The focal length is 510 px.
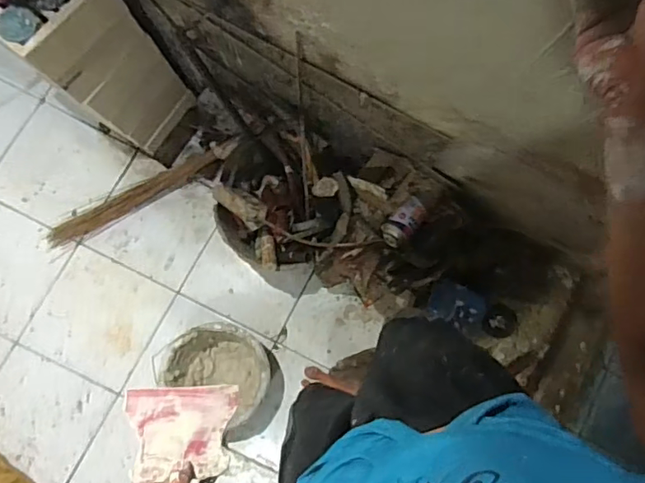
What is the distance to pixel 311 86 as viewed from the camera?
3.522 feet

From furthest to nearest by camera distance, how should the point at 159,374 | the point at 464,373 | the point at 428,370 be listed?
the point at 159,374, the point at 428,370, the point at 464,373

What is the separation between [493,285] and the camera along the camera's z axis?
136.3 centimetres

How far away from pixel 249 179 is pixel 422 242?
1.629 ft

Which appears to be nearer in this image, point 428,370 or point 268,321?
point 428,370

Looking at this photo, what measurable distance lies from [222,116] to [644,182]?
1.189m

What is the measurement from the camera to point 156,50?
1.196 metres

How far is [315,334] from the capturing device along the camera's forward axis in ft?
4.736

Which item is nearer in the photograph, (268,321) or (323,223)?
(323,223)

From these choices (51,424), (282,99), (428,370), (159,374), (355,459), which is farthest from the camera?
(51,424)

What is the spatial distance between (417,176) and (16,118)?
44.55 inches

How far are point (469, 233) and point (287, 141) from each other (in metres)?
0.516

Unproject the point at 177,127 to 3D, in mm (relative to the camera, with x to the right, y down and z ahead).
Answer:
(-388, -315, 1482)

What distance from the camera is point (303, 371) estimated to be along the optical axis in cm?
142.2

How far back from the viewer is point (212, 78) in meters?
1.160

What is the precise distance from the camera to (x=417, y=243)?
122.0 centimetres

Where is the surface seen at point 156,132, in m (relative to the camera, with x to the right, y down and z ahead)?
(-0.429, -0.291, 1.439)

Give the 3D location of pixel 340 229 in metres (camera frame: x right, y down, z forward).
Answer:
(0.051, -0.030, 1.250)

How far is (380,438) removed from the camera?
19.71 inches

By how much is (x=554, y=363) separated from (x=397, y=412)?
93.7 cm

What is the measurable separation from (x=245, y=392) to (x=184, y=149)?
70.3cm

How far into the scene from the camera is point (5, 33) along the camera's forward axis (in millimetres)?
942

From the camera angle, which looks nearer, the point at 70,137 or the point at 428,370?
the point at 428,370
